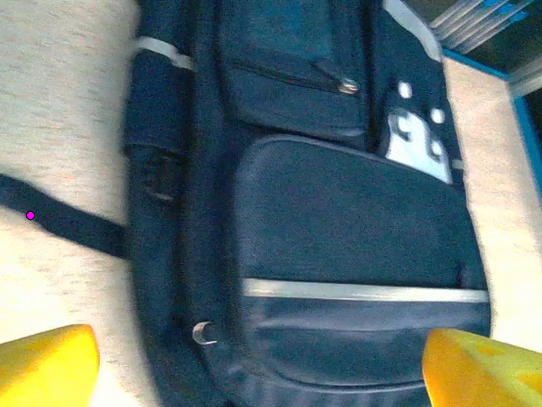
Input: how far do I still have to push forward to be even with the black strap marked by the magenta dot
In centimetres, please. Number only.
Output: 15.4
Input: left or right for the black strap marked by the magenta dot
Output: left
